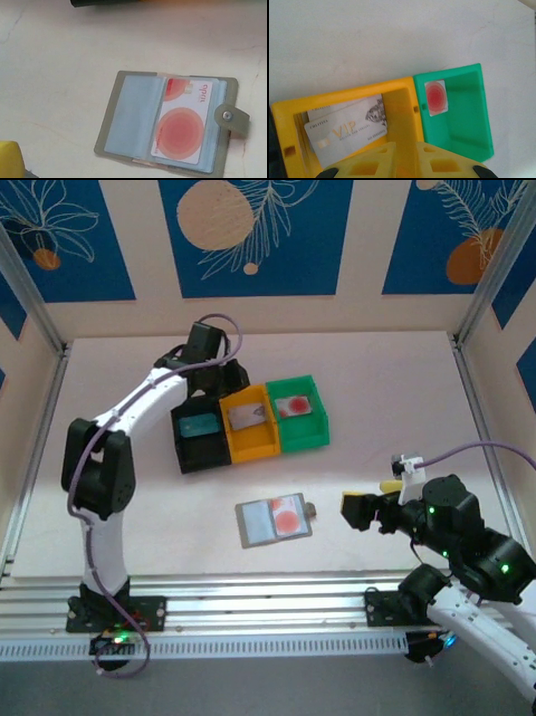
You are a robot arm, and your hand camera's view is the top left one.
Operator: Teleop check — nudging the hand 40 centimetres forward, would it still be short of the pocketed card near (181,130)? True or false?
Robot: false
